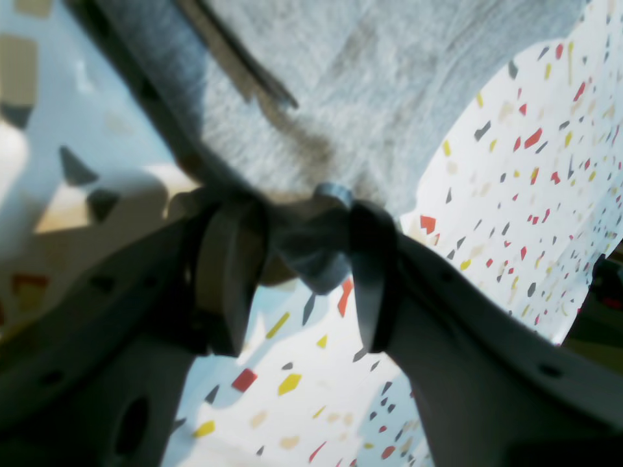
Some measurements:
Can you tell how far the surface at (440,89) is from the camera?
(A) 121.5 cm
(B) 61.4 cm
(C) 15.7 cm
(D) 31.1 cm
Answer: C
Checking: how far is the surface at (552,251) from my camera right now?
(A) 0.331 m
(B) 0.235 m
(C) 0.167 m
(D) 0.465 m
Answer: A
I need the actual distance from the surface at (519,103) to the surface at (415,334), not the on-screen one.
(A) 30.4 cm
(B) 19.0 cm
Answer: B
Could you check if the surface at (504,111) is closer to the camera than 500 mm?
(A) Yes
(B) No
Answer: A
